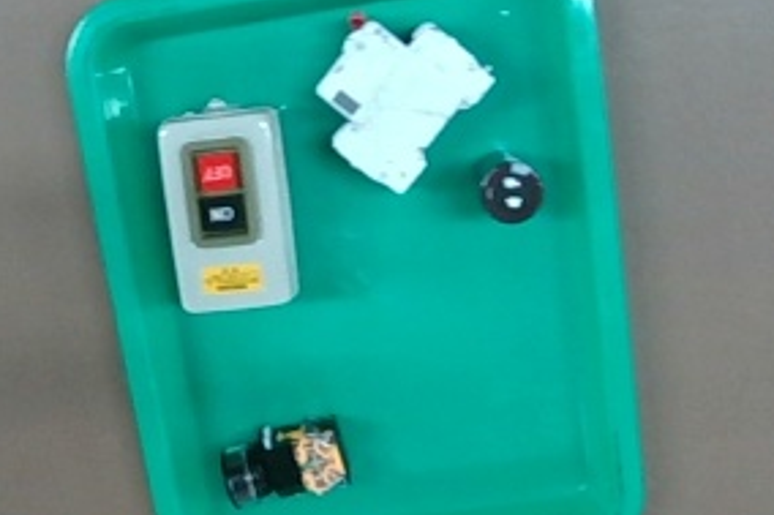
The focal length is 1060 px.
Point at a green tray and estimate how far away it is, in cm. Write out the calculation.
Location: (464, 339)
Opposite edges: (116, 303), (618, 233)
Size in the image = sqrt((618 - 116)^2 + (303 - 233)^2) = 507 px
True size: about 25.9 cm
Depth = focal length * true size / size in the image = 1060 * 25.9 / 507 = 54.1 cm
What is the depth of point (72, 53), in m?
0.533
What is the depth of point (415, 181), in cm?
55.6
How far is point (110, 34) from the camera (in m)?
0.532
